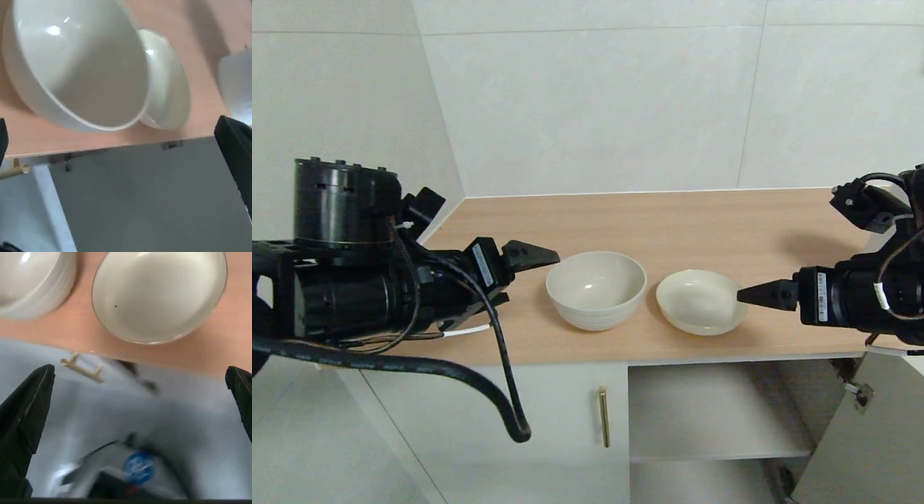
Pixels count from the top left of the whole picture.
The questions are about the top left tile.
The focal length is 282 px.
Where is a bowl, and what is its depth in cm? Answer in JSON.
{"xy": [75, 63], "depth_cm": 27.6}
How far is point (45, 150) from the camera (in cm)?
23.7
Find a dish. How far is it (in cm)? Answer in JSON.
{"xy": [167, 79], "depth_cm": 41.3}
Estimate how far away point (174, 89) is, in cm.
41.3
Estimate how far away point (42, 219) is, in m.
1.066
